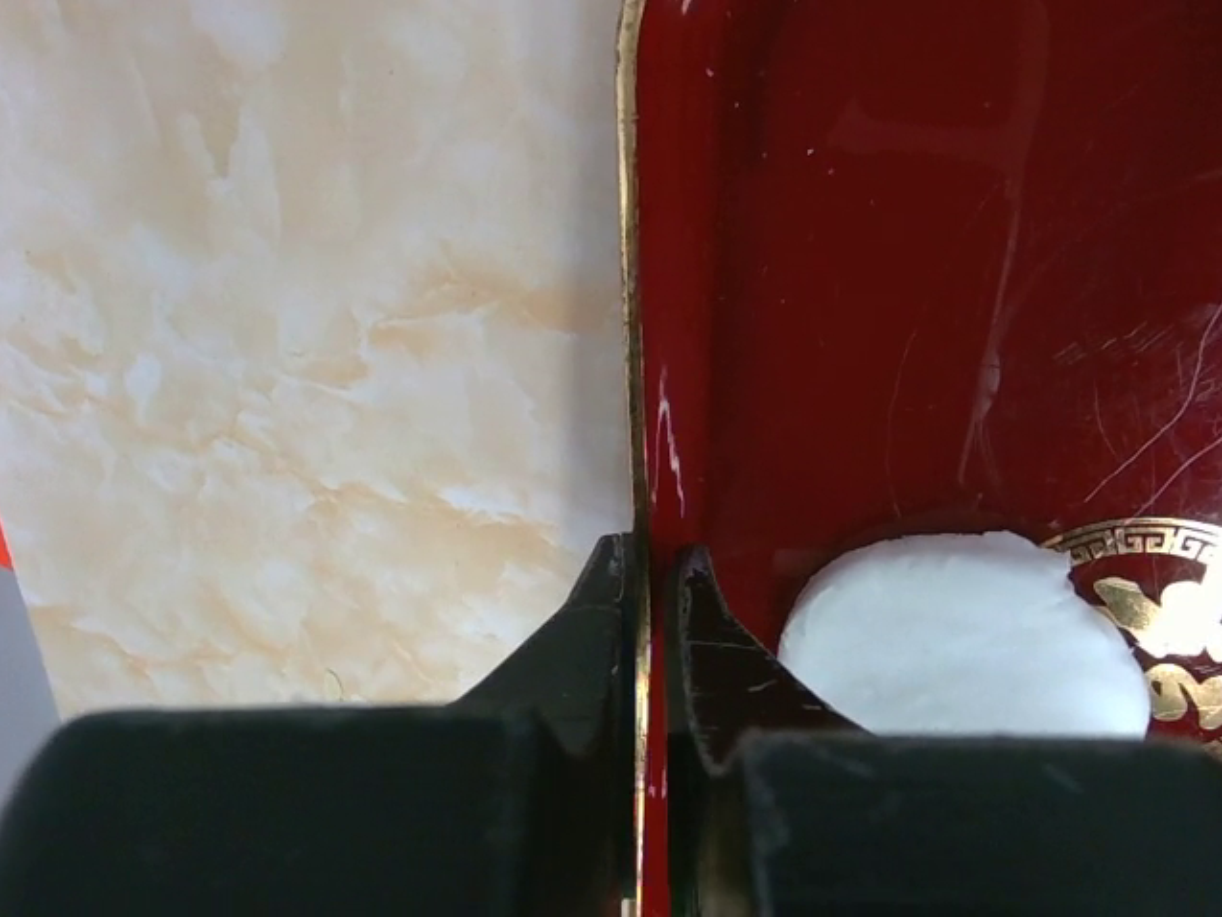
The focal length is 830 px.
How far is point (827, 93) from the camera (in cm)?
11.8
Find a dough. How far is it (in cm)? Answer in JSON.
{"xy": [944, 639], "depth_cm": 14.3}
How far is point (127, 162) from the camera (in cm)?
15.5
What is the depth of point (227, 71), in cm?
14.1
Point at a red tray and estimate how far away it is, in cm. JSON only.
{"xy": [1006, 208], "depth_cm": 11.9}
